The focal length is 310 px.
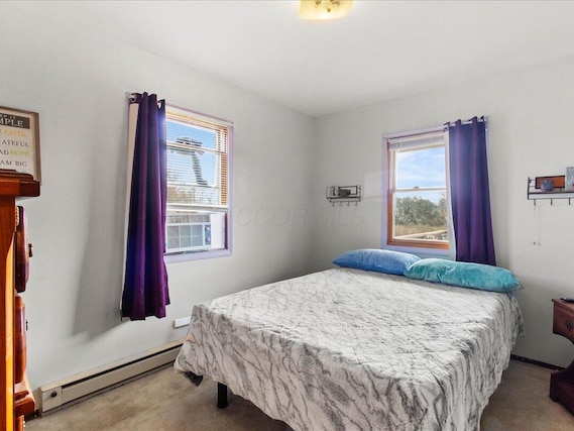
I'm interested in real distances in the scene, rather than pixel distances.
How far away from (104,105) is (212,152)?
0.97 metres

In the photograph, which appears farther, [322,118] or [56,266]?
[322,118]

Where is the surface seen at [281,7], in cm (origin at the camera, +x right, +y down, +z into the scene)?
(-3, -130, 193)

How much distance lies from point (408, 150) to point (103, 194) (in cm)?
295

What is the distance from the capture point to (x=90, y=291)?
2.27m

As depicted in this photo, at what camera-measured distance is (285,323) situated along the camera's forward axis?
1.73 meters

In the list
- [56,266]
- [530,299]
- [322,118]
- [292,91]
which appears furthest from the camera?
[322,118]

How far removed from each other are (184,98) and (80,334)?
201 centimetres

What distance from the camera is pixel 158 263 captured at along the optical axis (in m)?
2.43

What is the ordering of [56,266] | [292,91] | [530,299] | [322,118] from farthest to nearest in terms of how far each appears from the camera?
[322,118]
[292,91]
[530,299]
[56,266]

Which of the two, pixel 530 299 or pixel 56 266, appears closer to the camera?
pixel 56 266

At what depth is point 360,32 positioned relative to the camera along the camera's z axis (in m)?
2.16

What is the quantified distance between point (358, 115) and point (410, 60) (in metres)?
1.17

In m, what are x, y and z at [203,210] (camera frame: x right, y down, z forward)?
(-0.79, -0.05, 2.99)

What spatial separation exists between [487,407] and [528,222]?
5.08 ft

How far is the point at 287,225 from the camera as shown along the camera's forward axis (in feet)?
12.4

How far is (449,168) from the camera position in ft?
9.62

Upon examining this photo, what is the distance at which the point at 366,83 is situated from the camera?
9.86ft

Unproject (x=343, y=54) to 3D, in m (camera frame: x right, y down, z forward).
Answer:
(0.46, -1.30, 2.46)

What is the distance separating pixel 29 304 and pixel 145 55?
1972 millimetres

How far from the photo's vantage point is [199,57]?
259cm

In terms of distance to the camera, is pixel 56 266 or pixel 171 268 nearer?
pixel 56 266

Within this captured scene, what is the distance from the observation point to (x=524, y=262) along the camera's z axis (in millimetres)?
2600
